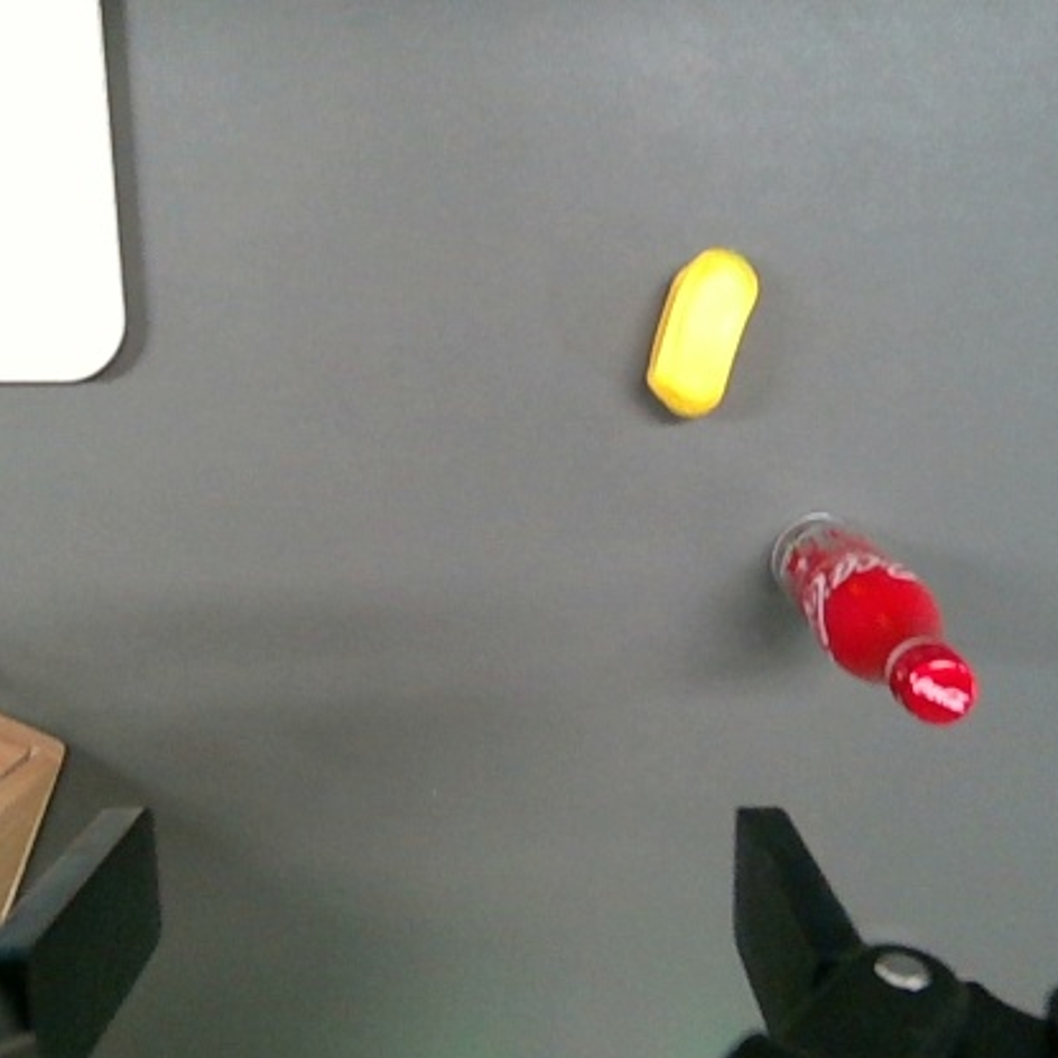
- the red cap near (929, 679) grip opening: 32 millimetres.
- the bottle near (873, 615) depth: 407 millimetres.
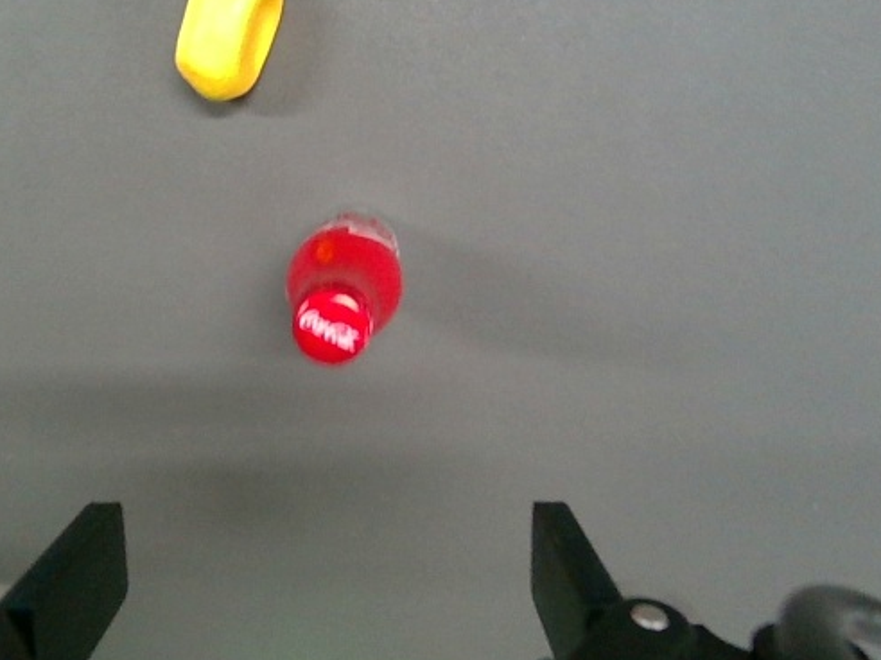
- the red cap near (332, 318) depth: 231 millimetres.
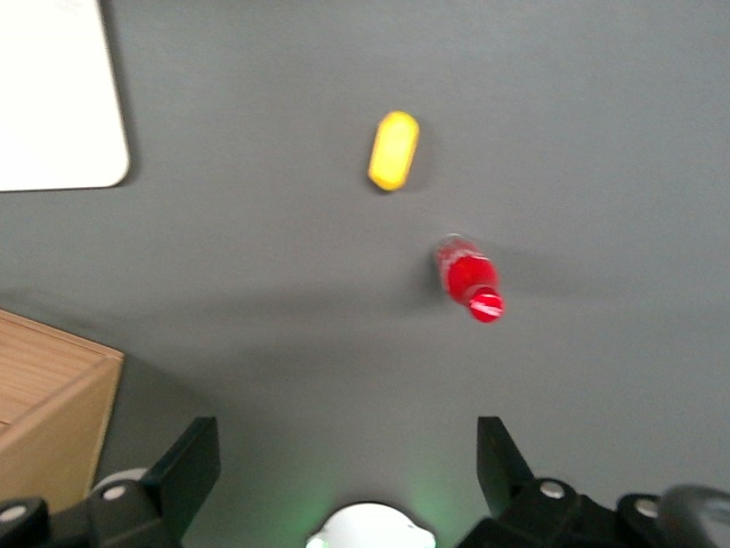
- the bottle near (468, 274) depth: 401 millimetres.
